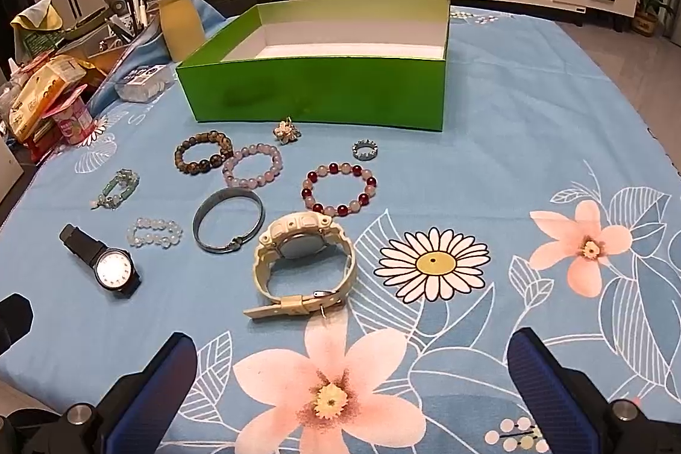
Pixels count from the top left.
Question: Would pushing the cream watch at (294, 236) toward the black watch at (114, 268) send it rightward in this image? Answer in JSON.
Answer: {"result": "no"}

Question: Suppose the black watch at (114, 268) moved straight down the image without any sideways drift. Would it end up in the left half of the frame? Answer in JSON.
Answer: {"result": "yes"}

